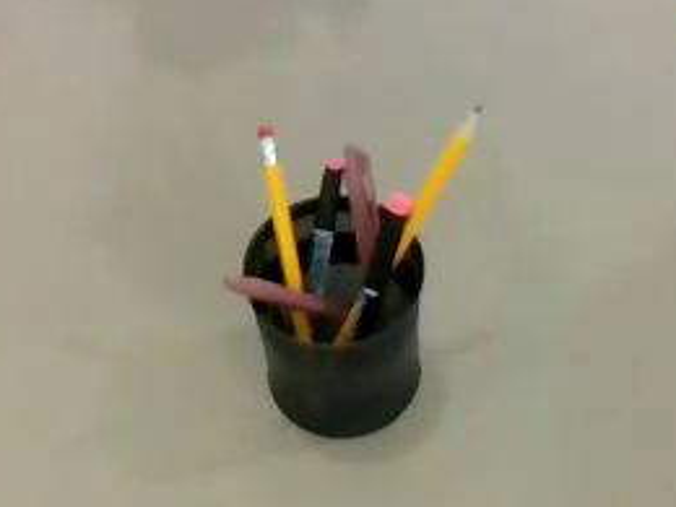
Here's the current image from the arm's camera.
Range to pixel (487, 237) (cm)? approx. 55.4 cm
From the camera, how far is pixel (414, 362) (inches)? approx. 18.7 in
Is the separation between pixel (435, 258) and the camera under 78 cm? yep
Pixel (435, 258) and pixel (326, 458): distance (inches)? approx. 5.4 in
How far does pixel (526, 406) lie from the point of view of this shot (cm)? approx. 48.9 cm
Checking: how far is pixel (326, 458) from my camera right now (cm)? approx. 47.8 cm
